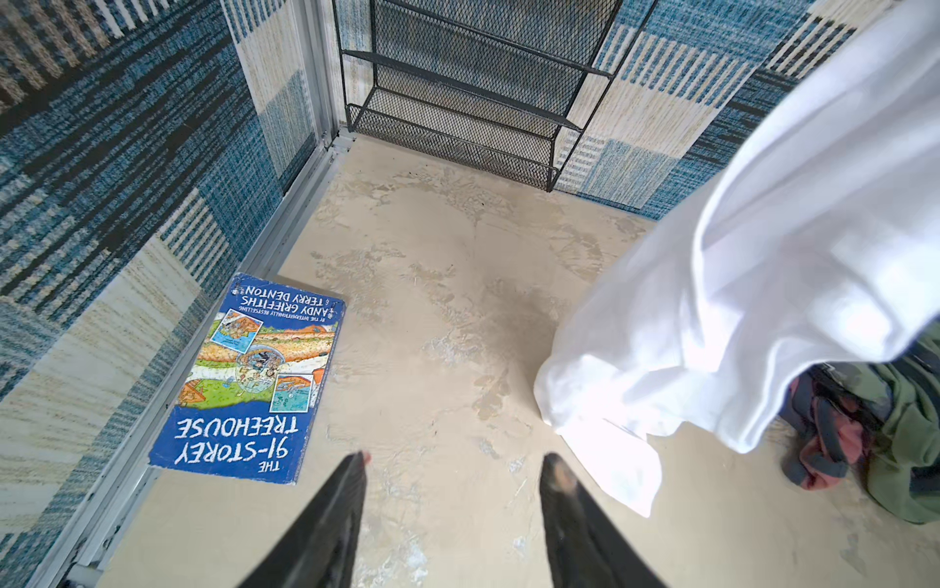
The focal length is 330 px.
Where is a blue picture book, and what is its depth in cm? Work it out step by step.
Position in the image: (236, 429)
Edges: (192, 366), (317, 403)
Size in pixels = sqrt((317 - 192)^2 + (403 - 366)^2) = 130 px
Physical size: about 13.2 cm
Distance from the camera = focal length * physical size / size in pixels = 330 * 13.2 / 130 = 33.5 cm
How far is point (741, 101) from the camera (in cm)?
49.0
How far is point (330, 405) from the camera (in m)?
0.386
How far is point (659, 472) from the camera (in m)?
0.408
